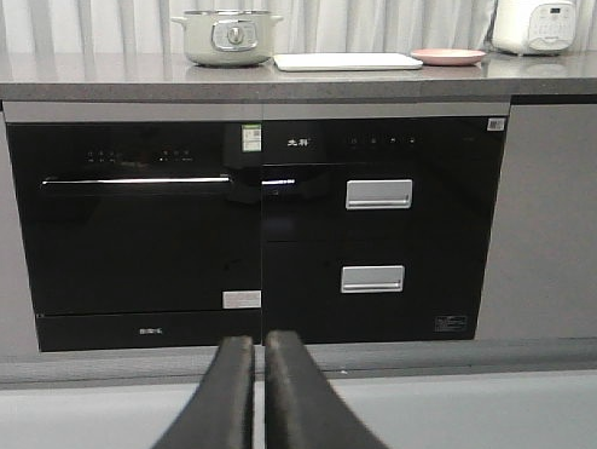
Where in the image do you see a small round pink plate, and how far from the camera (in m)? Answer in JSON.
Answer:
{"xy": [450, 56], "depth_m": 1.629}

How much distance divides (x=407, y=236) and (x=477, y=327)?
1.161ft

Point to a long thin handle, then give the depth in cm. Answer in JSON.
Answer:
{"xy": [135, 180], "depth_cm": 140.3}

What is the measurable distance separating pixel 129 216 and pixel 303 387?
1413 millimetres

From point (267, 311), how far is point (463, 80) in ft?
2.46

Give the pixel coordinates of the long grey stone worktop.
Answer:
(63,76)

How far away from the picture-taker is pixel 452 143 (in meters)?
1.48

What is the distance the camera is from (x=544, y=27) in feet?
5.96

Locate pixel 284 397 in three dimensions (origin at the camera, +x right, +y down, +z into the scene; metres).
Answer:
(-0.002, 0.026, 0.091)

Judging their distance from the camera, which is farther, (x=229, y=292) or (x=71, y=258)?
(x=229, y=292)

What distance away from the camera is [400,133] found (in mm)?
1457

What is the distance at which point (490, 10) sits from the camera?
77.88 inches

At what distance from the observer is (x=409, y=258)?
1.59 meters

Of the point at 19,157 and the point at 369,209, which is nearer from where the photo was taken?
the point at 19,157

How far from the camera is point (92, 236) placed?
1.45 metres

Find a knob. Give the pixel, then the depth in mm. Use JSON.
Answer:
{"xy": [235, 35], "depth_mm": 1511}

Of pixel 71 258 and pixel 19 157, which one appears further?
pixel 71 258

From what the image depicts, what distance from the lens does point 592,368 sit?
178.1 centimetres

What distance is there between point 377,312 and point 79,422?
0.82 metres

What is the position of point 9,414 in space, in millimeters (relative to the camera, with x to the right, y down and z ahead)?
(-737, 484, 1488)

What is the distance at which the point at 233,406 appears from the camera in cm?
8.7
